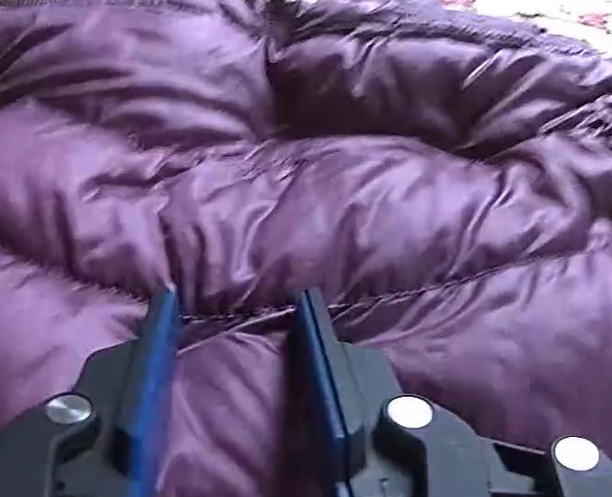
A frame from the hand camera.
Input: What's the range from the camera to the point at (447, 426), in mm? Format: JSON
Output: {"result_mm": 78}
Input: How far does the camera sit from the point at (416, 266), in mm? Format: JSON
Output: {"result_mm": 133}
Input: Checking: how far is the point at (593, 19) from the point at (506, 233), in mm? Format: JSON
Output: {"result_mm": 291}
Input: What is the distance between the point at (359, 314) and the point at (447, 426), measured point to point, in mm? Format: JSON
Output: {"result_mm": 53}
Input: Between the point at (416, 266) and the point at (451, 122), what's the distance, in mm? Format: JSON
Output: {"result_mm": 74}
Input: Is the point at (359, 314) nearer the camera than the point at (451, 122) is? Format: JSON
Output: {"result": true}
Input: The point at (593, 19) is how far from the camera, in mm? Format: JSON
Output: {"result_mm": 334}
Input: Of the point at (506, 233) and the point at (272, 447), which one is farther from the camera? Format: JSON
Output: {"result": "point at (506, 233)"}
